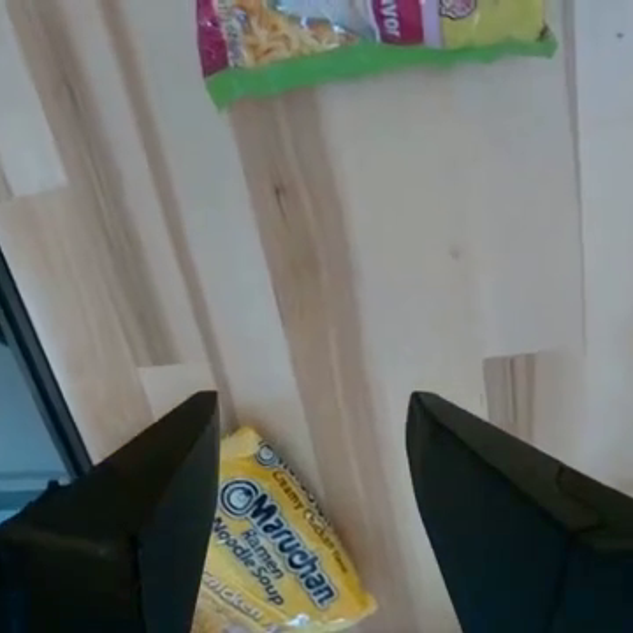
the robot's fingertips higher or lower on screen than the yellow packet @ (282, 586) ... higher
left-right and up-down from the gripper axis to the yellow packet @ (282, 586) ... left by 0.1 cm, down by 19.1 cm
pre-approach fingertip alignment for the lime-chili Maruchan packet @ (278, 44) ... left by 0.6 cm, up by 7.7 cm
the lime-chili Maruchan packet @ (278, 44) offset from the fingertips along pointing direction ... 12.4 cm
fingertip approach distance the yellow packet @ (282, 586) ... 14.4 cm
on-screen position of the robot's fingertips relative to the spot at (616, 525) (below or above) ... above
